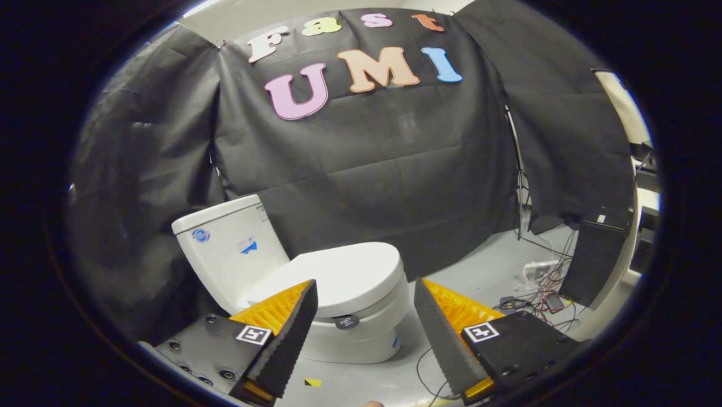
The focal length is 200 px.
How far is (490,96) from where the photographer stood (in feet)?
2.558

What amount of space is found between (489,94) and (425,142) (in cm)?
55.9

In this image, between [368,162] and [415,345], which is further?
[368,162]

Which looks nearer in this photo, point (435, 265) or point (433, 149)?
point (433, 149)

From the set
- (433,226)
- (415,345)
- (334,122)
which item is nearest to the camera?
(415,345)

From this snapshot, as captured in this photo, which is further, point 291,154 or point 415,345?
point 291,154

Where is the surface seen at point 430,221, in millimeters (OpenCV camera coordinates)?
(325, 95, 897)

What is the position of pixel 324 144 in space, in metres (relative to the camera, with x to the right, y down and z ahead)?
(-0.160, -0.292, 0.829)

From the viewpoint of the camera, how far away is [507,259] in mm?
798

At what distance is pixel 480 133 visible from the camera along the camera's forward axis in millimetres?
811

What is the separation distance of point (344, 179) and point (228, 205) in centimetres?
48.5

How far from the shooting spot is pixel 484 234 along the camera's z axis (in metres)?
0.964

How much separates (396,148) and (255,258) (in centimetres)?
73.9

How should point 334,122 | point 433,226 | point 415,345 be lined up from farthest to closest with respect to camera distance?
point 433,226 > point 334,122 > point 415,345

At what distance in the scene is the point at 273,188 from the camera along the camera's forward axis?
858 mm

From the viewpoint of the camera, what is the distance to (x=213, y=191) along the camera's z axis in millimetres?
717

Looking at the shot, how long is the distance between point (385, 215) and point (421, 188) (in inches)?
8.20

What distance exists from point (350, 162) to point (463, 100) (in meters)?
0.668

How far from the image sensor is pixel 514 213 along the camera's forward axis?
981 mm

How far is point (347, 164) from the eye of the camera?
2.764 feet

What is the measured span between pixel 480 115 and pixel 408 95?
38.0cm

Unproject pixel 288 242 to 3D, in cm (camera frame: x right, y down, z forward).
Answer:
(-34.2, 21.1, 89.2)

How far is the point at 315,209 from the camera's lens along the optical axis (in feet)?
2.878
